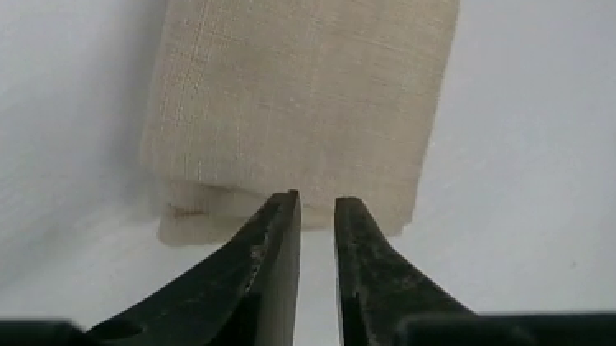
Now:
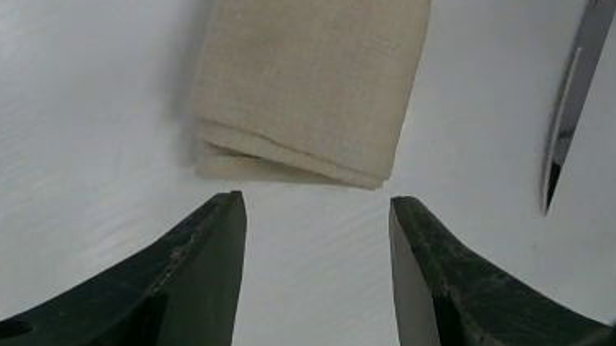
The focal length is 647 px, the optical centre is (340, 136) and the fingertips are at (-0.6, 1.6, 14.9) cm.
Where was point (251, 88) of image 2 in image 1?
[225, 126]
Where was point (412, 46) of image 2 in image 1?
[438, 51]
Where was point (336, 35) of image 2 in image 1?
[337, 42]
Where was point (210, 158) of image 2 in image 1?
[177, 222]
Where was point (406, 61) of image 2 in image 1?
[430, 71]
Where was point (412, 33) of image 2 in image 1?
[438, 33]
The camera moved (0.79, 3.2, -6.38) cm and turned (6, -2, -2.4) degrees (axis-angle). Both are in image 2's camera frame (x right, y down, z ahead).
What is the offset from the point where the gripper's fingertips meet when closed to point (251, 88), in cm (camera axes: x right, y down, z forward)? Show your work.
Same point in image 1: (225, 126)
Lens distortion: small
Without the rotation = (225, 126) rotated by (-6, 2, 2.4) degrees = (247, 189)
Shift in y = 189 − 88 = 101 px
Pixels from centre = 189 − 136 = 53 px
Depth = (focal length × move down − pixels from centre × move ahead) / shift = (647 × 3.2 − 53 × (-6.38)) / 101 = (2070.4 − (-338.14)) / 101 = 2408.54 / 101 = 23.8 cm
Right of the camera = (x − centre x) × depth / focal length = (251 − 340) × 23.8 / 647 = -3.3 cm
Down from the camera = (y − centre y) × depth / focal length = (88 − 136) × 23.8 / 647 = -1.8 cm
Offset = (right, down, depth) − fingertips = (-3.3, -1.8, 23.8) − (-0.6, 1.6, 14.9) = (-2.7, -3.4, 8.9) cm
Between the fingers? no
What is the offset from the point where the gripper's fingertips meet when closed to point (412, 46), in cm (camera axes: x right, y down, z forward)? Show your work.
Same point in image 1: (438, 51)
Lens distortion: small
Without the rotation = (438, 51) rotated by (-6, 2, 2.4) degrees = (462, 124)
Shift in y = 124 − 46 = 78 px
Pixels from centre = 124 − 136 = -12 px
Depth = (focal length × move down − pixels from centre × move ahead) / shift = (647 × 3.2 − (-12) × (-6.38)) / 78 = (2070.4 − 76.56) / 78 = 1993.84 / 78 = 25.6 cm
Right of the camera = (x − centre x) × depth / focal length = (412 − 340) × 25.6 / 647 = 2.8 cm
Down from the camera = (y − centre y) × depth / focal length = (46 − 136) × 25.6 / 647 = -3.6 cm
Offset = (right, down, depth) − fingertips = (2.8, -3.6, 25.6) − (-0.6, 1.6, 14.9) = (3.4, -5.2, 10.7) cm
Between the fingers? no
